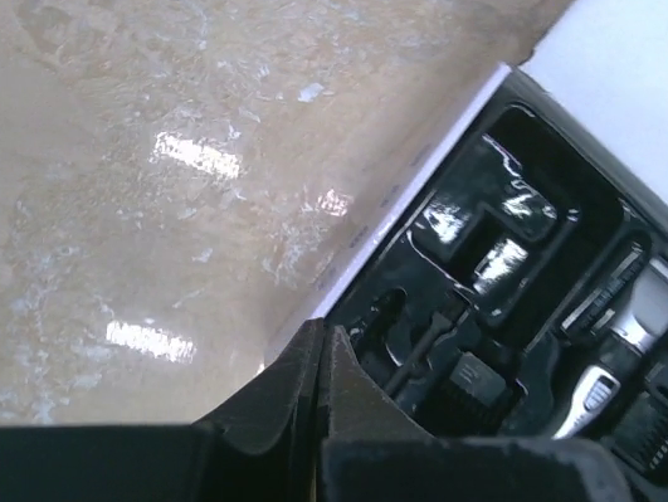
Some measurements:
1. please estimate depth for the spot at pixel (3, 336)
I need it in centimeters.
approximately 30 cm
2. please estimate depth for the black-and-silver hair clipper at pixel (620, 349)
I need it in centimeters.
approximately 29 cm
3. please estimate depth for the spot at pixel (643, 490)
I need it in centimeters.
approximately 30 cm
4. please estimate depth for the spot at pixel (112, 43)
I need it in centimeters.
approximately 28 cm
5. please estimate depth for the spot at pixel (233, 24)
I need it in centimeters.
approximately 29 cm
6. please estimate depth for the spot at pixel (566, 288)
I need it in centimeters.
approximately 28 cm
